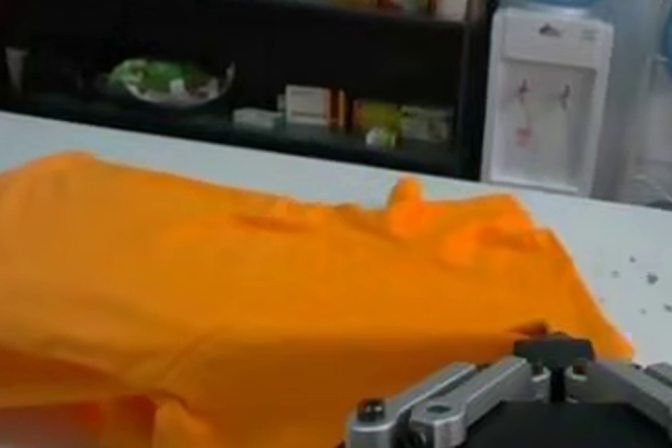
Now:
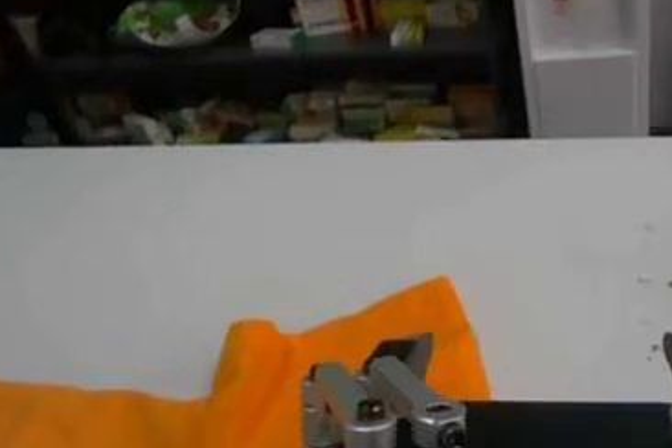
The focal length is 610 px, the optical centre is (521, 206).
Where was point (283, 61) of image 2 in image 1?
[260, 136]
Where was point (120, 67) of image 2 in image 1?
[99, 111]
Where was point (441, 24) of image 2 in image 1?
[413, 136]
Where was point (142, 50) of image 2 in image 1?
[126, 101]
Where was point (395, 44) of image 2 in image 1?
[369, 144]
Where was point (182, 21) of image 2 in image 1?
[176, 83]
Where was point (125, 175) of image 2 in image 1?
[185, 158]
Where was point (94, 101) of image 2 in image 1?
hidden
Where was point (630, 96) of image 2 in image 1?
hidden
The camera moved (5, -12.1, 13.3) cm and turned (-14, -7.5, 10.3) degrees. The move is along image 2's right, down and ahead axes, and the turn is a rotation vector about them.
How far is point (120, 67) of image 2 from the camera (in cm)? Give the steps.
In image 1: (99, 111)
Lens distortion: small
Without the rotation = (99, 111) rotated by (14, 7.5, -10.3) degrees = (167, 35)
Shift in x = 167 - 120 = 47 px
Pixels from centre = 167 - 521 = -354 px
Depth = (focal length * move right - pixels from centre * move ahead) / shift = (610 * 5 - (-354) * 13.3) / 47 = (3050 - (-4708.2)) / 47 = 7758.2 / 47 = 165.1 cm
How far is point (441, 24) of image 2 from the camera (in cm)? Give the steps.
In image 1: (413, 136)
Lens distortion: small
Without the rotation = (413, 136) rotated by (14, 7.5, -10.3) degrees = (465, -5)
Shift in y = -5 - 24 = -29 px
Pixels from centre = -5 - 206 = -211 px
Depth = (focal length * move down - pixels from centre * move ahead) / shift = (610 * (-12.1) - (-211) * 13.3) / (-29) = (-7381 - (-2806.3)) / (-29) = -4574.7 / (-29) = 157.7 cm
